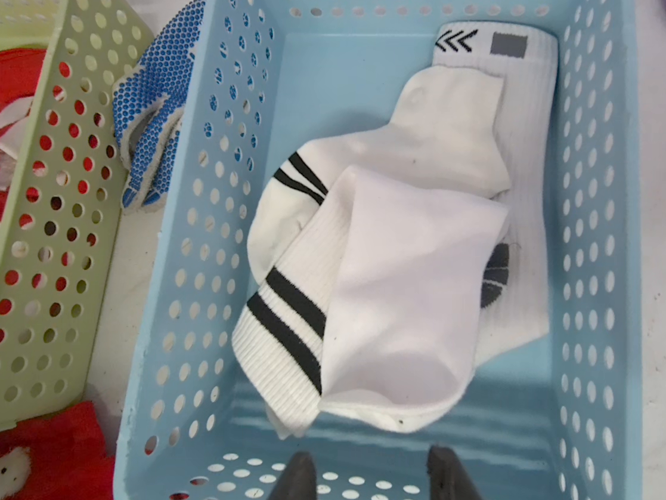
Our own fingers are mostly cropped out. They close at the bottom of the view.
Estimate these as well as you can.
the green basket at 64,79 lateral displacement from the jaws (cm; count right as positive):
-18.6
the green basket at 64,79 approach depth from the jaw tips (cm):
19.4
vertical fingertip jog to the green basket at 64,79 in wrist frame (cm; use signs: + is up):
+6.2
